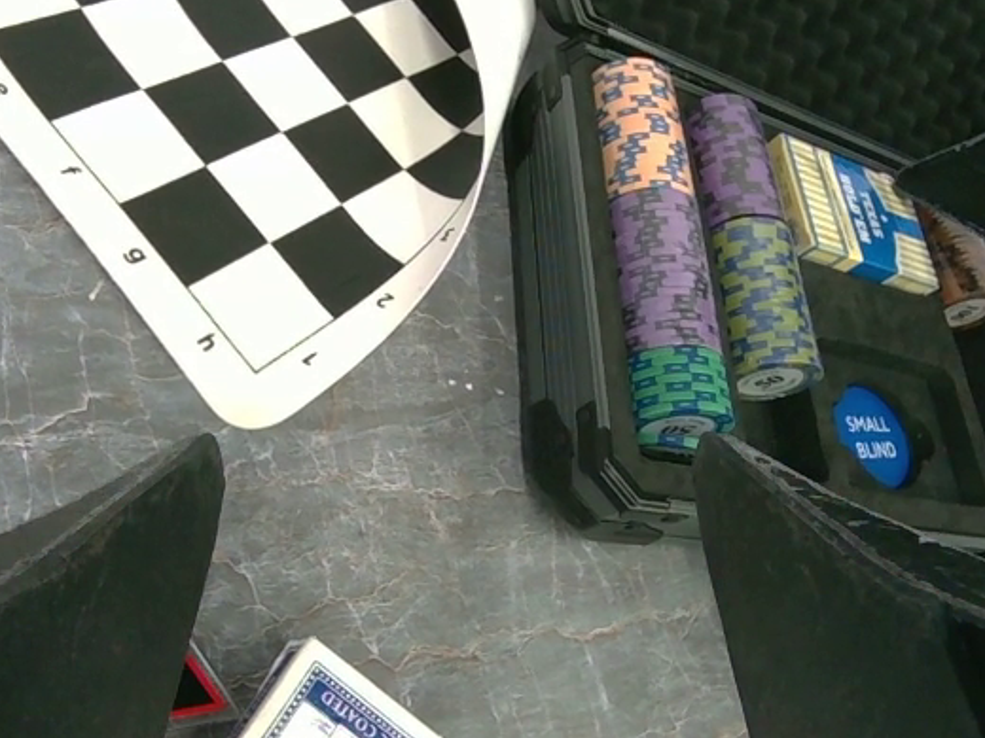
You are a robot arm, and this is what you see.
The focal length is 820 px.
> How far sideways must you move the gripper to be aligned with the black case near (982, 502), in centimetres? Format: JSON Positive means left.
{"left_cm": -23.2}
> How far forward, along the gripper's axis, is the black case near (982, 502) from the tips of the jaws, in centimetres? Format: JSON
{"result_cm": 9.7}
